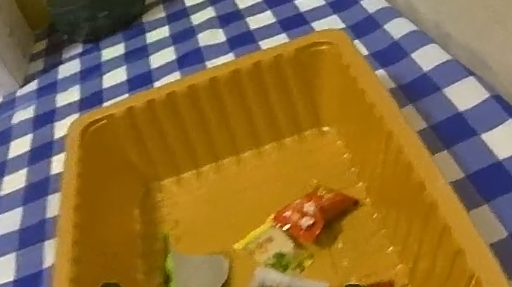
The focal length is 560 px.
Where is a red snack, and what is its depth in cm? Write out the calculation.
Position in the image: (321, 206)
Edge pixels: (286, 234), (338, 191)
Apparent span = sqrt((338 - 286)^2 + (234 - 191)^2) = 67 px
Real span: about 4.3 cm
Distance = focal length * real span / apparent span = 560 * 4.3 / 67 = 35.9 cm
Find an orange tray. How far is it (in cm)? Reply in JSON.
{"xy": [193, 159], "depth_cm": 41.9}
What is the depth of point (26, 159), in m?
0.516
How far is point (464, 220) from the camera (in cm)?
23.8
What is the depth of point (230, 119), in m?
0.408
